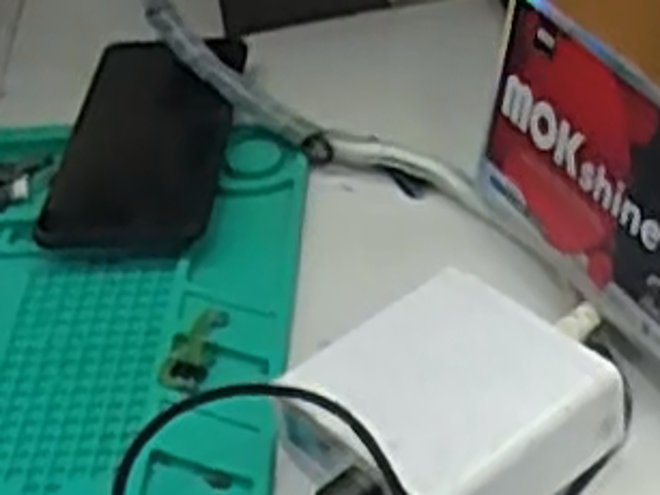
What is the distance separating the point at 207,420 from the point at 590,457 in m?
0.143

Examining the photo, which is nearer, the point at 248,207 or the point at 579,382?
the point at 579,382

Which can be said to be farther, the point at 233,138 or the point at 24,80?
the point at 24,80

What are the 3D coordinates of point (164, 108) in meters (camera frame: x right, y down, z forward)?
(-0.087, -0.073, 0.745)

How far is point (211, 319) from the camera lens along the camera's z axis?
574mm

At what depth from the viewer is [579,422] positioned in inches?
18.45

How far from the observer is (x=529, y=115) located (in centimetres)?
54.0

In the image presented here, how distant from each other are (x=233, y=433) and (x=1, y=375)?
0.348 feet

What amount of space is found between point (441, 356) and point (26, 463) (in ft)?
0.526

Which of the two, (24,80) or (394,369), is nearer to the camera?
(394,369)

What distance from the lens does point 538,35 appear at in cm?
52.5

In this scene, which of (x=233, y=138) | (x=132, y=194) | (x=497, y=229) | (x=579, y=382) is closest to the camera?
(x=579, y=382)

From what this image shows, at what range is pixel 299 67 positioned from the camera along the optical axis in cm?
76.0

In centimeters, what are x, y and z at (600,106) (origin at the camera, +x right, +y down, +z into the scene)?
(9.7, -5.0, 50.2)

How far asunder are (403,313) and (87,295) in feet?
0.494

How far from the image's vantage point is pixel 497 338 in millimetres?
498

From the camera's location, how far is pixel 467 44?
725 mm

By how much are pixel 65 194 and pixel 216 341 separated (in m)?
0.268

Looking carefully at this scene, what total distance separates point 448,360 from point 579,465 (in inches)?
2.26

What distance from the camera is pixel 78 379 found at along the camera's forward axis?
0.564 m

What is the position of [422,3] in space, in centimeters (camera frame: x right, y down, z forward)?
(5.0, -13.3, 76.8)

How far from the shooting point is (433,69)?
729 mm

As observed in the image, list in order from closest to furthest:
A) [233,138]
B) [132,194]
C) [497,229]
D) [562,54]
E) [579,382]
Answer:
[579,382], [562,54], [497,229], [233,138], [132,194]
